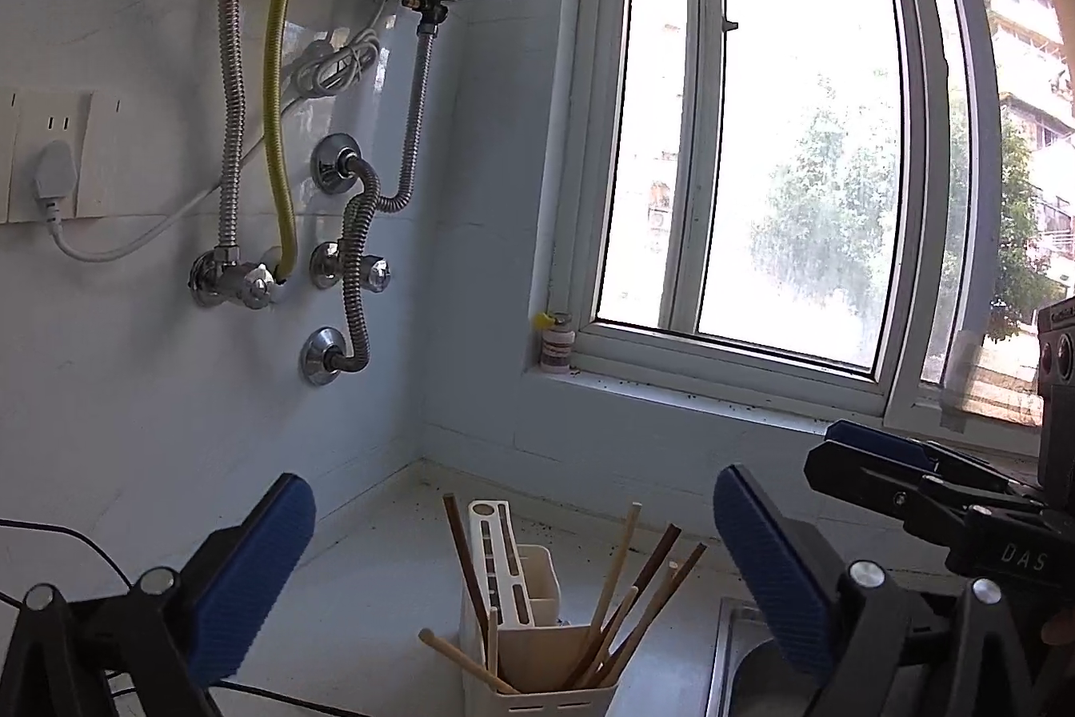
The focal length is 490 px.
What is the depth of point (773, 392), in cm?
59.5
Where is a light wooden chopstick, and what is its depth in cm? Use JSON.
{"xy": [673, 582], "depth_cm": 23.1}
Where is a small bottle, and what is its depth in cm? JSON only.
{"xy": [557, 326], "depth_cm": 65.3}
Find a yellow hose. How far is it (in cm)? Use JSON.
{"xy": [273, 54], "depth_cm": 30.2}
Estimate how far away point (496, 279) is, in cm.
65.5
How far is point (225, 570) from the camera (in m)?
0.072
